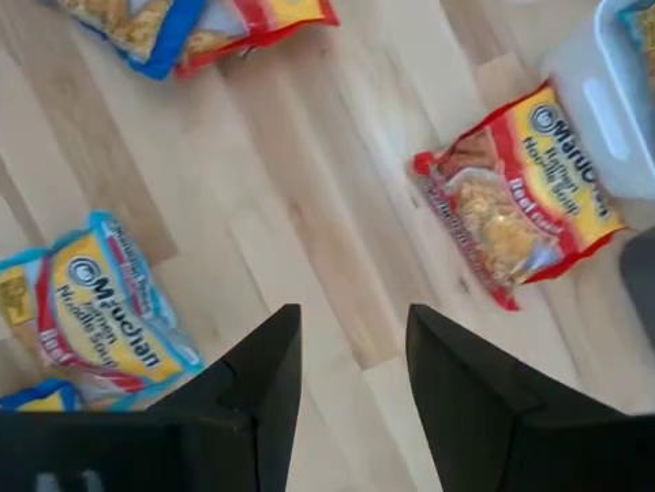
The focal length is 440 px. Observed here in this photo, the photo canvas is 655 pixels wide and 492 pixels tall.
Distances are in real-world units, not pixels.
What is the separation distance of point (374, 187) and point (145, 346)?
0.204 m

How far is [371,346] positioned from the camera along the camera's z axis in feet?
1.152

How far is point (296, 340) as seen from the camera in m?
0.089

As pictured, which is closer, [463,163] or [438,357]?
[438,357]

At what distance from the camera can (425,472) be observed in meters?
0.359

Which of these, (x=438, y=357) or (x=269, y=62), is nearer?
(x=438, y=357)

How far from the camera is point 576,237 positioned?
12.64 inches

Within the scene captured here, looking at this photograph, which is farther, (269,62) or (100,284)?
(269,62)

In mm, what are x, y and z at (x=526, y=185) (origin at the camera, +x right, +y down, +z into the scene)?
(142, -44, 320)

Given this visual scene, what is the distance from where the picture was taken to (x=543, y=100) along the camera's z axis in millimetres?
321

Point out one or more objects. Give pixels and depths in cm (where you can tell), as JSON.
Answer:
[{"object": "white bin", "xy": [636, 125]}, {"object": "red packet", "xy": [520, 193], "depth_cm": 31.9}]

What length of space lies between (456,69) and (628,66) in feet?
0.427

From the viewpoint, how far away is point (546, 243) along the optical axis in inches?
12.58

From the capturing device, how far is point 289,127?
0.338 meters

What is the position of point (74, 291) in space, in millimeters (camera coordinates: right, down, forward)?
(-168, 30, 286)

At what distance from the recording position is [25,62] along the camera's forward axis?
0.325m

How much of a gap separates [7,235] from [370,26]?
1.058 ft

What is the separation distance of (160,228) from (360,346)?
0.597 feet
